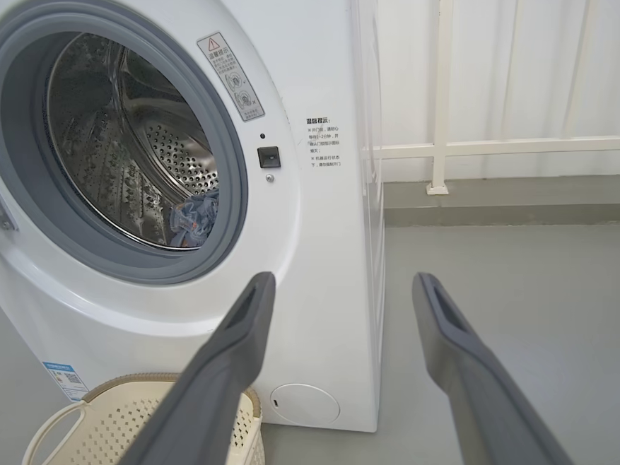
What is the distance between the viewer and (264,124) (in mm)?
334

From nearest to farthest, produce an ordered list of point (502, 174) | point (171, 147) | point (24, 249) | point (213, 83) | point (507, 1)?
point (213, 83), point (24, 249), point (171, 147), point (507, 1), point (502, 174)

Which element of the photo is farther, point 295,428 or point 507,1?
point 507,1

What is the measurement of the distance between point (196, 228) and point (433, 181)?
76.0cm

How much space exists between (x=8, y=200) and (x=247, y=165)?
333mm

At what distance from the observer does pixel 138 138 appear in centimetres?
68.9

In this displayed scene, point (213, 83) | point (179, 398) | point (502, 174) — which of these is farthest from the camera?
point (502, 174)

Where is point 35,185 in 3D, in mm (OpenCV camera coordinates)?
(-345, -59, 445)

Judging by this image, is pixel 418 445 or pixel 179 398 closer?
pixel 179 398

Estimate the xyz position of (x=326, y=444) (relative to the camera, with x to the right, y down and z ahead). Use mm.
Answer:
(26, 318, 514)

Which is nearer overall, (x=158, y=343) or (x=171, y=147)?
(x=158, y=343)

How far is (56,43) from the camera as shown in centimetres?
36.5

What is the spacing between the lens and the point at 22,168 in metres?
0.428

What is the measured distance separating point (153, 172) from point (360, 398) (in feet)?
1.891

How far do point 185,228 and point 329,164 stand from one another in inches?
14.09

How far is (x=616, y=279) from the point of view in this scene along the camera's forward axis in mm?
730

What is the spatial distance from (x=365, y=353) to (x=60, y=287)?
0.434 meters

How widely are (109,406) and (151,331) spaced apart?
148 millimetres

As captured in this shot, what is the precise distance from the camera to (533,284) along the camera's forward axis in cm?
76.6

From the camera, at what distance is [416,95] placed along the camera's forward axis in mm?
979

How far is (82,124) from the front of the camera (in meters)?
0.561

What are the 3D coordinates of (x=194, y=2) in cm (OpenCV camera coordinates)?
(-9.9, -19.7, 29.2)

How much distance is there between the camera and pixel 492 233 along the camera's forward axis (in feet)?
3.201
